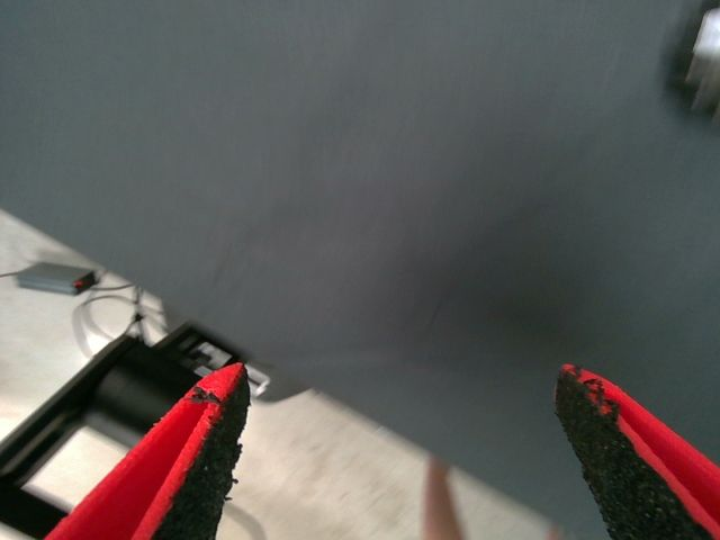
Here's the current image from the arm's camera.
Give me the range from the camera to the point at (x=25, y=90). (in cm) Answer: 22.2 centimeters.
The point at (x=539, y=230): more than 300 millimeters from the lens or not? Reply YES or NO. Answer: NO.
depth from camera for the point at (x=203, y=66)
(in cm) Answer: 20.3 centimeters.
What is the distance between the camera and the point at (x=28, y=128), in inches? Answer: 9.0 inches.
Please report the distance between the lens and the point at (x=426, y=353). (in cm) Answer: 25.4 centimeters.
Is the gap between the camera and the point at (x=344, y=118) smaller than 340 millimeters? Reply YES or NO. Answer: YES.
